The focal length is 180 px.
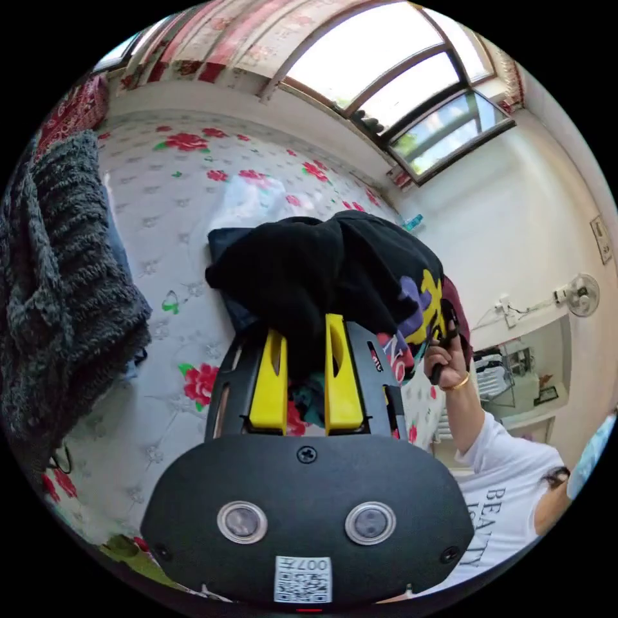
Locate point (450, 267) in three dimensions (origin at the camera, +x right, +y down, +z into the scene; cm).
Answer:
(149.0, -49.9, 157.1)

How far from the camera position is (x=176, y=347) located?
245 mm

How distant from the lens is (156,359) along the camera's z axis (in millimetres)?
217

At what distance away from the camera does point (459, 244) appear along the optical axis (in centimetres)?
144.3

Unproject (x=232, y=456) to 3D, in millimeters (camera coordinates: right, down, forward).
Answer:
(-24, 44, 43)

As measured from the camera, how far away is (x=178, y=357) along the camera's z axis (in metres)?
0.241

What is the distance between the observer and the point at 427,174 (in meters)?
1.185

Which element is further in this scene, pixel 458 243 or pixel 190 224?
pixel 458 243

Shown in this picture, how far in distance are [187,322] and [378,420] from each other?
0.318 meters

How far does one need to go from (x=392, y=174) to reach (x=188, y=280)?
2.286m

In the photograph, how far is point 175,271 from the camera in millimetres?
283

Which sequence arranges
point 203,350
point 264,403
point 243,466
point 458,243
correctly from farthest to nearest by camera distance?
point 458,243 → point 203,350 → point 264,403 → point 243,466

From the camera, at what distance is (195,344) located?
0.870 feet

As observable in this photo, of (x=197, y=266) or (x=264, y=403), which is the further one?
(x=197, y=266)

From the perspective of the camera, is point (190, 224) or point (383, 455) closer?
point (383, 455)

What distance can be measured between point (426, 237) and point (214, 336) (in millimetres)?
2214

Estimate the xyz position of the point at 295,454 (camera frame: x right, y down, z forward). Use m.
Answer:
(-0.005, 0.043, 0.046)

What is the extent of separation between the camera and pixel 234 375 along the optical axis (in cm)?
7.6

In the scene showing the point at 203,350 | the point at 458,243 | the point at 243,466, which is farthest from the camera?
the point at 458,243

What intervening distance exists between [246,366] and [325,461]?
0.177 feet

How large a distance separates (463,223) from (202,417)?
2358 mm

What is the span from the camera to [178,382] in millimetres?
226

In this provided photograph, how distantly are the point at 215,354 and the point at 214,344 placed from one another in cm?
1.7
